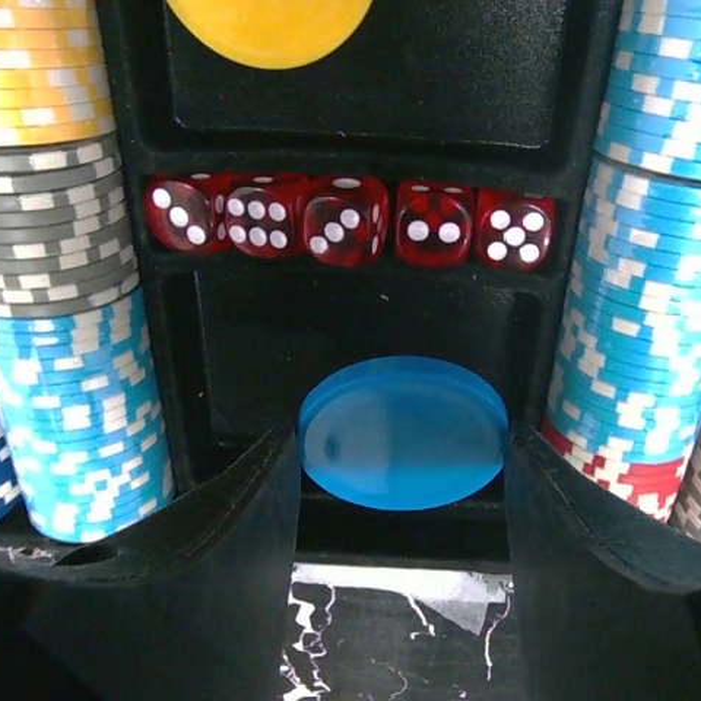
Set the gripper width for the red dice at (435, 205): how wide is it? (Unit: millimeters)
Best guess: 17 millimeters.
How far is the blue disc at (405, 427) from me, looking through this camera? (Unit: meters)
The depth is 0.141 meters.
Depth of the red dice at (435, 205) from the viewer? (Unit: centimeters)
Around 14.3 centimeters.
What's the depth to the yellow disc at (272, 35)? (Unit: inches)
About 5.4 inches from the camera.
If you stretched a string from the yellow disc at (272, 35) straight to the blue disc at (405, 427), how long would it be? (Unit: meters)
They're about 0.091 meters apart.
